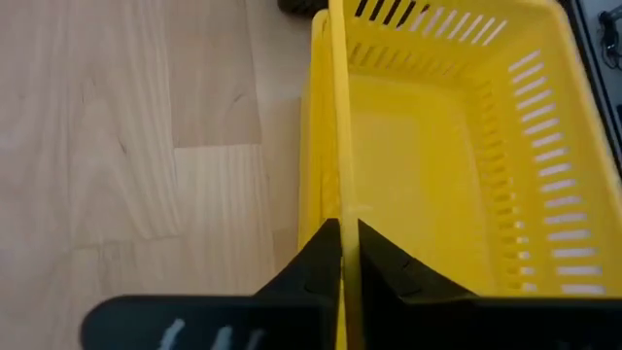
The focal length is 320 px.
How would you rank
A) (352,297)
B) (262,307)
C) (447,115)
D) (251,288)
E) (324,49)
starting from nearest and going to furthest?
(262,307) → (352,297) → (324,49) → (251,288) → (447,115)

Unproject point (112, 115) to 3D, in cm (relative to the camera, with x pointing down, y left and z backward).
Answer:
(-3.0, 9.7, -15.2)

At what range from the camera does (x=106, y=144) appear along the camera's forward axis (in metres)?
0.149

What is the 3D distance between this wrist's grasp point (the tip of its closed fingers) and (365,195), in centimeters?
6.2

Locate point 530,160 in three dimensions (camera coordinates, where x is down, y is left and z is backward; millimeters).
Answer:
(-8, -112, -160)

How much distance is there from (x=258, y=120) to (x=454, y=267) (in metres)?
0.134

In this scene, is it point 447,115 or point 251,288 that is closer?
point 251,288

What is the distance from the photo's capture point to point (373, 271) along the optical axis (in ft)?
0.241

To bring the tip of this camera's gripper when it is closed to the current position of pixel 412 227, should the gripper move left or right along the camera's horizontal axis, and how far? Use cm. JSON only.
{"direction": "right", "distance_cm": 4.4}

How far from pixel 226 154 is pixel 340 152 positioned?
8.7 centimetres

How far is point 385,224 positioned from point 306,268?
0.106 metres

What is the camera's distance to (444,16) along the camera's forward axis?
15.7 centimetres

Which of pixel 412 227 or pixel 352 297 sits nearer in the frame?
pixel 352 297

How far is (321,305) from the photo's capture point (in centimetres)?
3.4

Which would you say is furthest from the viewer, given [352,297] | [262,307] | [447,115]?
[447,115]

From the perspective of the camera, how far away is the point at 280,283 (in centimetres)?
6.2

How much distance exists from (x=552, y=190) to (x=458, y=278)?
0.208 feet

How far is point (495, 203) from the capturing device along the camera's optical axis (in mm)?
176

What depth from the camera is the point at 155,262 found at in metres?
0.146

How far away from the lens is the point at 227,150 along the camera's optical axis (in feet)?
0.551

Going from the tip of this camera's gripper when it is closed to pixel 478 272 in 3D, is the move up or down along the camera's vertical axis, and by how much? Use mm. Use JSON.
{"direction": "down", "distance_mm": 33}

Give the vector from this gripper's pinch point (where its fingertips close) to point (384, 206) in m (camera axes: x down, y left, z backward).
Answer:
(-0.003, -0.028, -0.059)

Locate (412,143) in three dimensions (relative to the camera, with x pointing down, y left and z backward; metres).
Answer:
(-0.020, -0.058, -0.182)

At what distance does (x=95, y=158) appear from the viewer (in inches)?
5.75

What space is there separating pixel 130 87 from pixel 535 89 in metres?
0.204

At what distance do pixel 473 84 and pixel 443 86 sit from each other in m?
0.017

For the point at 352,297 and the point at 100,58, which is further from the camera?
the point at 100,58
